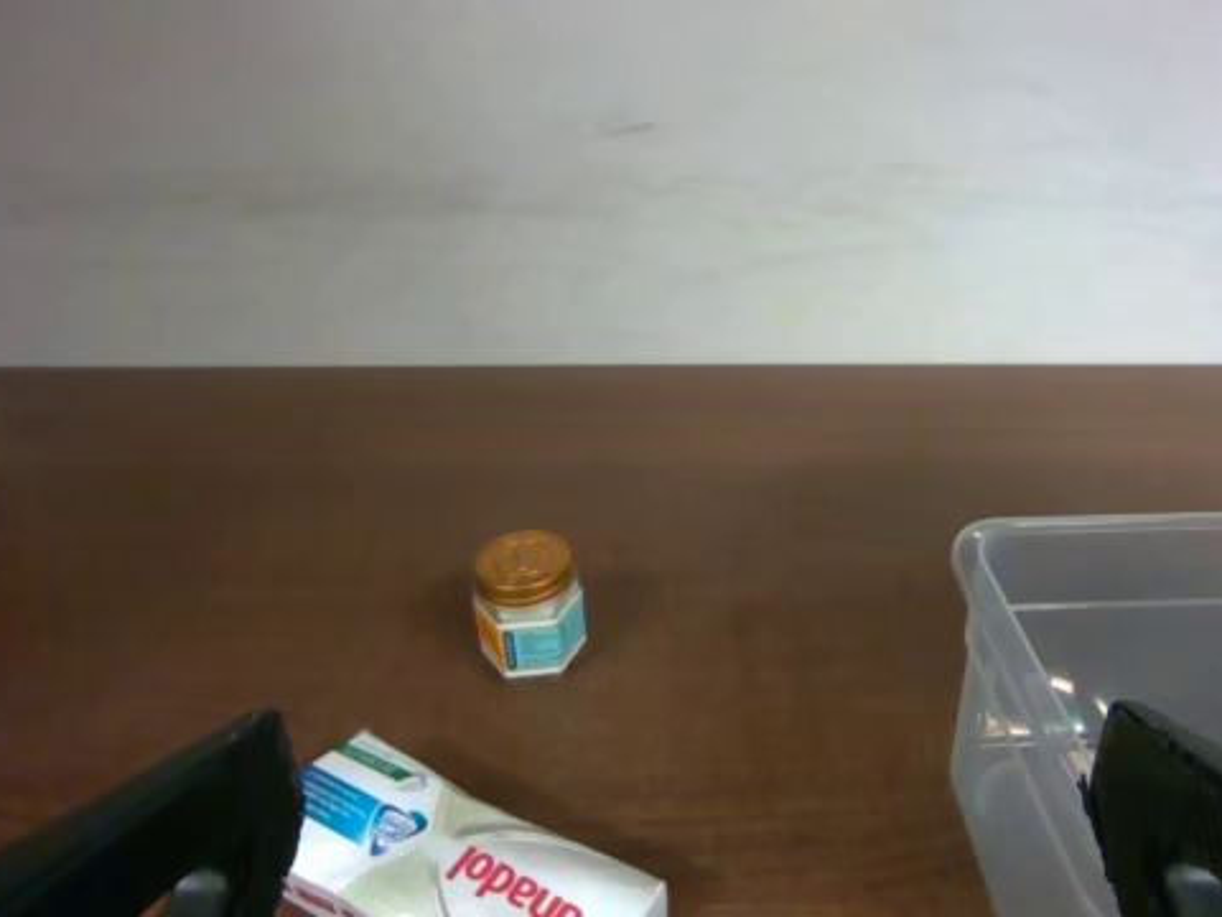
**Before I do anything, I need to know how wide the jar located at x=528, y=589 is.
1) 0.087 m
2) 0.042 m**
2

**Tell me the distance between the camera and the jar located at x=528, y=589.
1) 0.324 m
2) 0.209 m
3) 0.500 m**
1

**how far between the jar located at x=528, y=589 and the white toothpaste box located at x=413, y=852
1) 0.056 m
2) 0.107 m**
2

